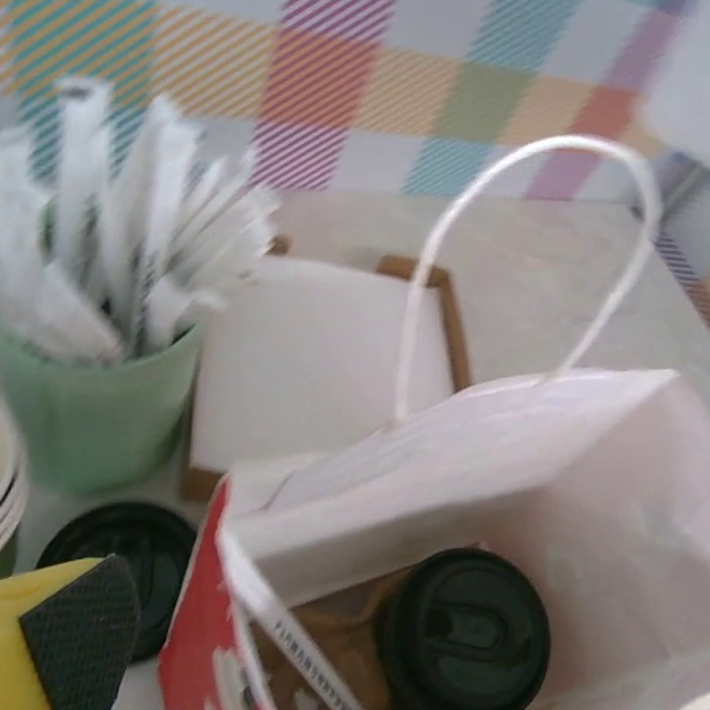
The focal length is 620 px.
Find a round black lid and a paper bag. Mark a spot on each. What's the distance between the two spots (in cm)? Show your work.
Round black lid: at (465, 633), depth ≈ 32.5 cm
Paper bag: at (598, 479), depth ≈ 34.5 cm
Offset across the image ≈ 10.7 cm
Depth offset = 34.5 − 32.5 = 2.0 cm
Distance = √(offset across the image² + depth offset²) = √(10.7² + 2.0²) = 10.9 cm
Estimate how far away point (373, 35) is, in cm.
51.3
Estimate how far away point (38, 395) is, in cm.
29.6
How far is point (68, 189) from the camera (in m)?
0.310
